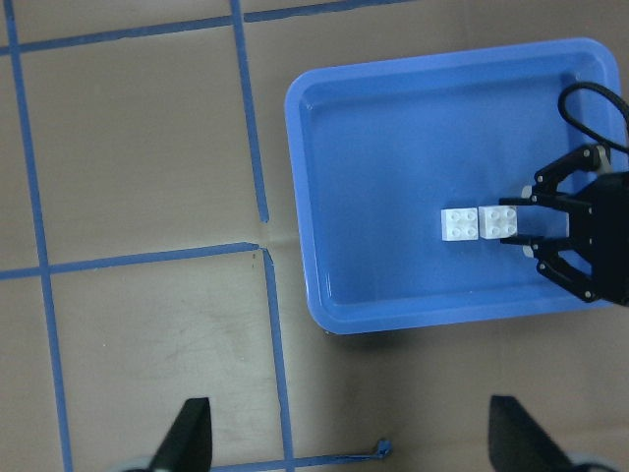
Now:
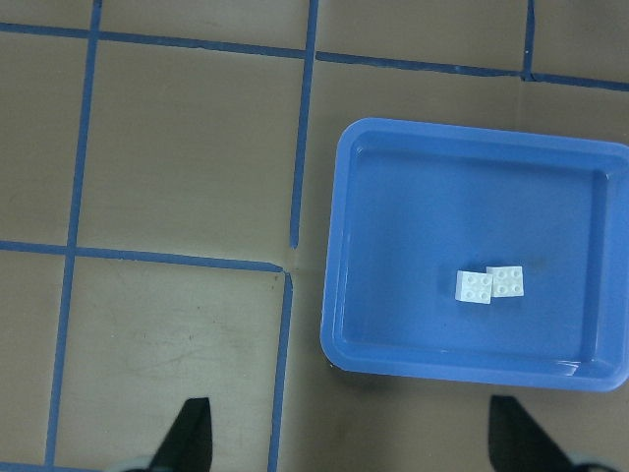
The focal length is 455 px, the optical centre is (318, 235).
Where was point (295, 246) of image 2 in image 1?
[266, 220]
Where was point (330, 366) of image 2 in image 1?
[326, 333]
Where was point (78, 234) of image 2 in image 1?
[48, 252]
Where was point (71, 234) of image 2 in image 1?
[41, 254]
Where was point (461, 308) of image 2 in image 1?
[449, 248]
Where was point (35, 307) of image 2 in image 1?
[24, 332]
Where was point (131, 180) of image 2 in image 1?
[87, 187]
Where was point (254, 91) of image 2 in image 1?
[189, 69]
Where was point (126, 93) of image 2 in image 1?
[62, 100]
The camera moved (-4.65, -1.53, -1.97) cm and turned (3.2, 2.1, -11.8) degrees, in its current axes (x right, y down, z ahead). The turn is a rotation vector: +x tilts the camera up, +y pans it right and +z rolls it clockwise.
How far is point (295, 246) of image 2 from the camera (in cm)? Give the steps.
In image 1: (266, 220)
Lens distortion: small
Without the rotation = (266, 220) rotated by (-3.2, -2.1, 11.8) degrees = (251, 233)
Parallax in x = 251 − 295 = -44 px
Pixels from centre = 251 − 318 = -67 px
Depth = (focal length × move right − pixels from centre × move ahead) ÷ parallax = (455 × (-4.65) − (-67) × (-1.97)) ÷ (-44) = (-2115.75 − 131.99) ÷ (-44) = -2247.74 ÷ (-44) = 51.1 cm
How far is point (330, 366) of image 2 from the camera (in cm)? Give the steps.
In image 1: (326, 333)
Lens distortion: small
Without the rotation = (326, 333) rotated by (-3.2, -2.1, 11.8) degrees = (286, 358)
Parallax in x = 286 − 330 = -44 px
Pixels from centre = 286 − 318 = -32 px
Depth = (focal length × move right − pixels from centre × move ahead) ÷ parallax = (455 × (-4.65) − (-32) × (-1.97)) ÷ (-44) = (-2115.75 − 63.04) ÷ (-44) = -2178.79 ÷ (-44) = 49.5 cm
